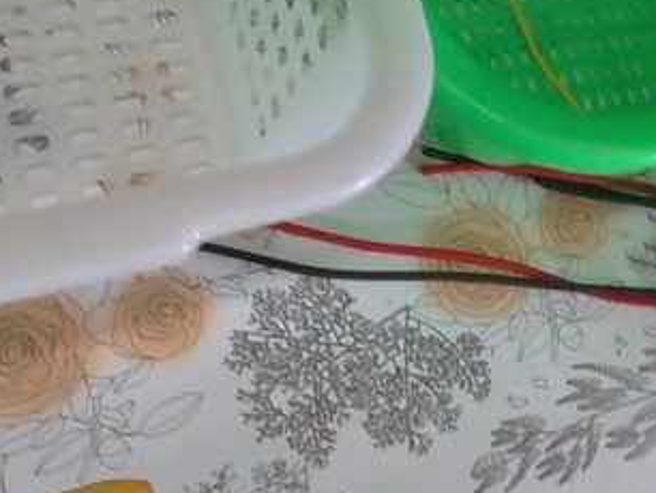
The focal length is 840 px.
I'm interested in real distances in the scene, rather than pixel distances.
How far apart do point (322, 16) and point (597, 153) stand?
79 mm

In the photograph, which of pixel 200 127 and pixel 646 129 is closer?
pixel 646 129

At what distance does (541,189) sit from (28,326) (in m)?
0.176

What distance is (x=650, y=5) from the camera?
12.72 inches

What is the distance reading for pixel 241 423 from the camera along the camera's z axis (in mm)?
267

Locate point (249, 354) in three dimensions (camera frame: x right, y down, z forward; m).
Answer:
(-0.024, 0.034, 0.272)

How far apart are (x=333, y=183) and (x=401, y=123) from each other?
0.84 inches

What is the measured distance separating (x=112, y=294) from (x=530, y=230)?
14.2 cm

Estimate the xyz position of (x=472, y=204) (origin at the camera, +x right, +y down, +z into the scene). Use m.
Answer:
(0.052, -0.015, 0.294)

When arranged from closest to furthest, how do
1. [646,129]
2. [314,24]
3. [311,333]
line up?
[646,129], [314,24], [311,333]

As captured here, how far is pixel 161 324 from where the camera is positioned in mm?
272

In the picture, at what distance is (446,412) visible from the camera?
0.274m

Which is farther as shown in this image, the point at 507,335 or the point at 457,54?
the point at 507,335

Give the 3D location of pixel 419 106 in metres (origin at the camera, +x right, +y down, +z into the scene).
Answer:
(0.021, -0.032, 0.186)

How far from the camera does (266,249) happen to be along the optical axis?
11.10 inches

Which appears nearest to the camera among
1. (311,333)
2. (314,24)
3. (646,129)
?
(646,129)

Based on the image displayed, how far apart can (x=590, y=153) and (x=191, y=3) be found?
16.1 cm

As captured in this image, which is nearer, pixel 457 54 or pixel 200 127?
pixel 457 54

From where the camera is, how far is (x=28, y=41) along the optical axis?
0.288 metres

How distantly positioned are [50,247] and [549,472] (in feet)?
0.589

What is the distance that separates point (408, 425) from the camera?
27.1 centimetres

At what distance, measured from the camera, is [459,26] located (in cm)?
31.0

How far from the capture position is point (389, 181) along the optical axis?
0.963 ft
